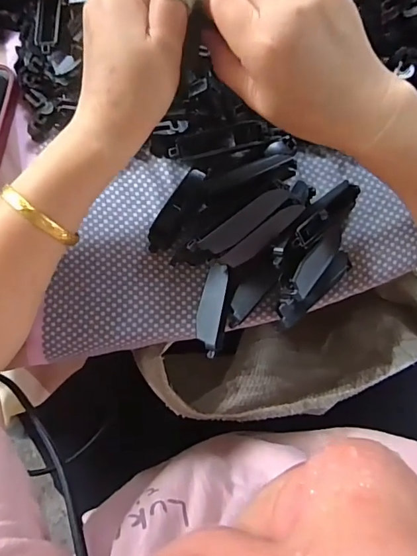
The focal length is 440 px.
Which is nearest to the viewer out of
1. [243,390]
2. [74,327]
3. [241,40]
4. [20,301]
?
[241,40]

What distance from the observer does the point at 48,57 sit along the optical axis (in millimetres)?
339

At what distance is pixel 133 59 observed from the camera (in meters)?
0.233

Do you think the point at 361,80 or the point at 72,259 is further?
the point at 72,259

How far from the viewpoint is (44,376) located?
0.406 m

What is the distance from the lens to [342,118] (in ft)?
0.792

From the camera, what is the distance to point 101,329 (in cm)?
32.3

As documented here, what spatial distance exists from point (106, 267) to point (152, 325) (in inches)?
2.21

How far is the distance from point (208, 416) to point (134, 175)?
23.3cm

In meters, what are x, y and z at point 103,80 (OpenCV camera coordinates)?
(-0.057, -0.108, 0.240)

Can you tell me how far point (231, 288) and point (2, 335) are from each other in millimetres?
156

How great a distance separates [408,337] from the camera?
562mm

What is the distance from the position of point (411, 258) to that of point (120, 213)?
0.225 m

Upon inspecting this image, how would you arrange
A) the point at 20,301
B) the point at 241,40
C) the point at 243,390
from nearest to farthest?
1. the point at 241,40
2. the point at 20,301
3. the point at 243,390

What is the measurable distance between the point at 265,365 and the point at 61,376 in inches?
9.15

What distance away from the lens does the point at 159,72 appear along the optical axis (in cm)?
24.2

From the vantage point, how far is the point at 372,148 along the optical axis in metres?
0.249

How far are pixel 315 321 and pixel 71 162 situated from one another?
498mm

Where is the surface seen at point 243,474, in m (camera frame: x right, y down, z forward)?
(0.029, 0.158, 0.352)

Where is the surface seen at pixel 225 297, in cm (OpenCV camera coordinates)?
(1.2, 1.4, 30.7)

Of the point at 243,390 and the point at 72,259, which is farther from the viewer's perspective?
the point at 243,390

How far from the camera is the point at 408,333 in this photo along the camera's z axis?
565 millimetres

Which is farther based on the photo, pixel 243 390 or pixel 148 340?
pixel 243 390
